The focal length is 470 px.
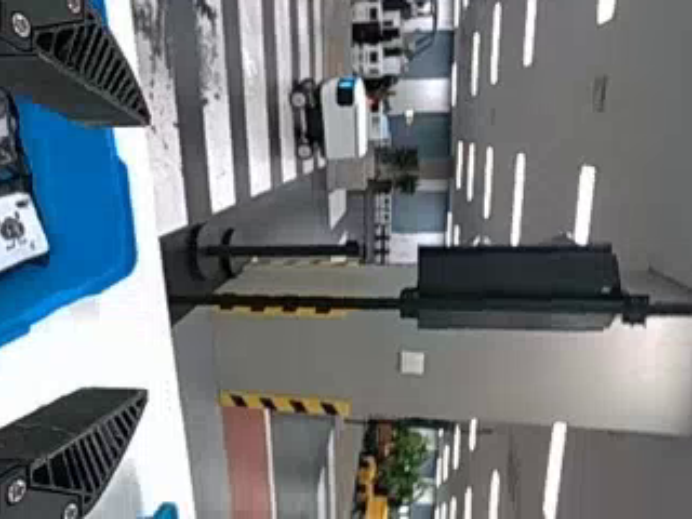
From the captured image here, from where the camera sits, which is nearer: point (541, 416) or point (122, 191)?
point (122, 191)

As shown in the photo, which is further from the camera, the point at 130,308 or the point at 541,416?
the point at 541,416

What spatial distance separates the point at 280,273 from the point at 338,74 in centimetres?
522.8

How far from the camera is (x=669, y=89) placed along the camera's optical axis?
9.878 ft

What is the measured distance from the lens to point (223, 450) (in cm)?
293.8

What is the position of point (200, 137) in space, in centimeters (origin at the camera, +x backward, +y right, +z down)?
(-255.0, -81.3, -68.0)

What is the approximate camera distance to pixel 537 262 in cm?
176.5

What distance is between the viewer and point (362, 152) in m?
4.85

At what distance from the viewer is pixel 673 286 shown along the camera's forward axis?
2.80 meters

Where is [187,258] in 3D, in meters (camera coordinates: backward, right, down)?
(-2.432, -0.844, -0.006)

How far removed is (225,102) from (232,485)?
8.269ft

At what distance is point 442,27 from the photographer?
35.023ft

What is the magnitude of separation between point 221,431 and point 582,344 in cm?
214.4

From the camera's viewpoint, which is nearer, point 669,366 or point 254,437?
point 669,366

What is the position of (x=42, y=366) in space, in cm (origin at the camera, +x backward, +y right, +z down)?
(-46.0, -31.3, 11.0)

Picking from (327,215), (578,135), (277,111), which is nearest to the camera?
(277,111)

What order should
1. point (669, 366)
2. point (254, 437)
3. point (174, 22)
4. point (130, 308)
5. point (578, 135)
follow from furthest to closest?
1. point (578, 135)
2. point (254, 437)
3. point (669, 366)
4. point (174, 22)
5. point (130, 308)

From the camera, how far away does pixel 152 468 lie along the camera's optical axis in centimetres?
67.3

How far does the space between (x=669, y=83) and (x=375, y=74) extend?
22.313 feet

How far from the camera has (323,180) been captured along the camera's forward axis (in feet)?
20.70

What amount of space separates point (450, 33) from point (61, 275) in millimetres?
11746

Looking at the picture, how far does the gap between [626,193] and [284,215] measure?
275.4 centimetres

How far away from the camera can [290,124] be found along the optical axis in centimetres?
455.1
